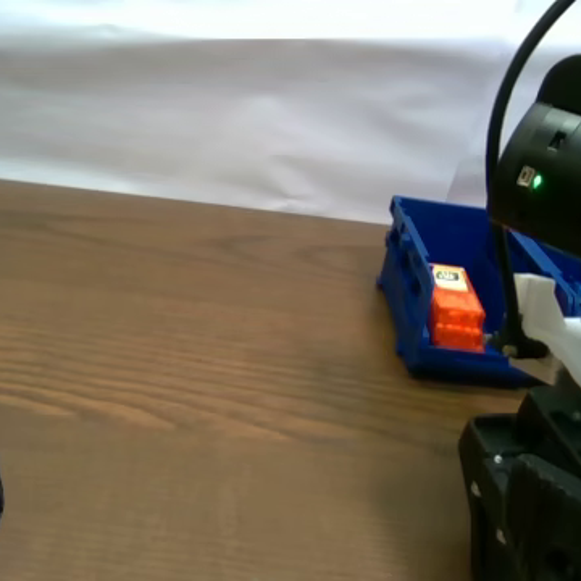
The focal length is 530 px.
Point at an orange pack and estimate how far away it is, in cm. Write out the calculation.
Pixel: (455, 309)
Opposite edges: (432, 306), (482, 308)
Apparent span = sqrt((482 - 432)^2 + (308 - 306)^2) = 50 px
True span: about 3.8 cm
Depth = focal length * true span / apparent span = 530 * 3.8 / 50 = 40.3 cm
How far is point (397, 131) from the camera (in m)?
0.565
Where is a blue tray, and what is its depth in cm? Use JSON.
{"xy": [438, 231], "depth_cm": 48.4}
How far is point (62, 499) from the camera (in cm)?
27.3
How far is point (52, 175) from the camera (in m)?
0.621
